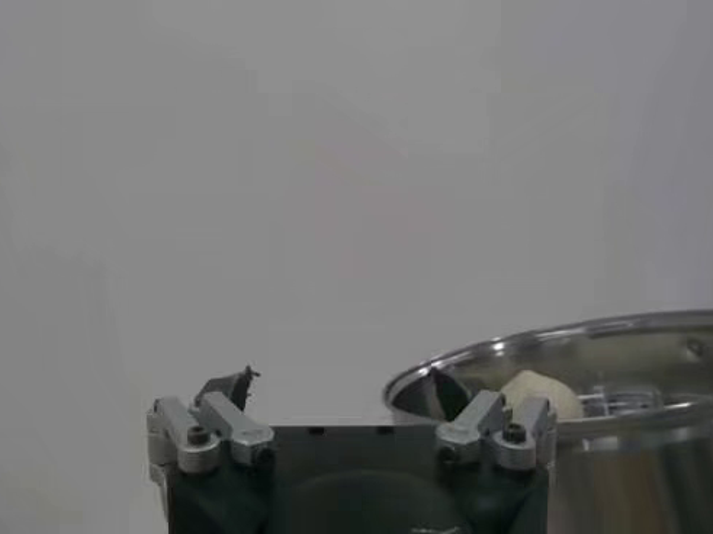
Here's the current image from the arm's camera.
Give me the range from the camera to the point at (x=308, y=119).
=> 66.6cm.
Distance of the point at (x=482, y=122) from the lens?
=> 70.4cm.
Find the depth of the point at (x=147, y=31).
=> 63.0cm.
